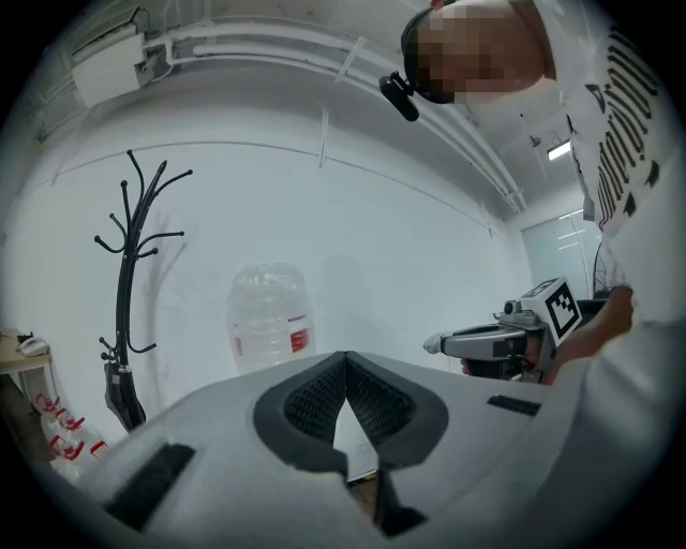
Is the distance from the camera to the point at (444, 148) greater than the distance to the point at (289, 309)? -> Yes.
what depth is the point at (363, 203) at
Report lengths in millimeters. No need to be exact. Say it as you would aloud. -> Nine hundred sixty-five millimetres.
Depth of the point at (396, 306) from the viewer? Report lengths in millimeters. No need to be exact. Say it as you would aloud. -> Nine hundred eighteen millimetres.
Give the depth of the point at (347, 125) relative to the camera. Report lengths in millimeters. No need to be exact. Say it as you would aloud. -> One thousand seventy-four millimetres.
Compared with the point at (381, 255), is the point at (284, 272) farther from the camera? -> No.
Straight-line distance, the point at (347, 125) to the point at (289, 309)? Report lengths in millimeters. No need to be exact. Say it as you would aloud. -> One thousand four hundred ninety-four millimetres.
